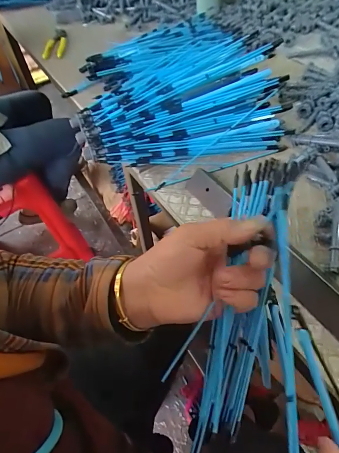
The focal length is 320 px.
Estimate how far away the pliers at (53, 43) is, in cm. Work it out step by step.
Edges: (58, 29), (46, 60)
Actual size across the line of sight ~ 8.9 cm
Size in the image = sqrt((58 - 46)**2 + (60 - 29)**2) = 33 px
Depth = focal length * actual size / size in the image = 320 * 8.9 / 33 = 86.3 cm
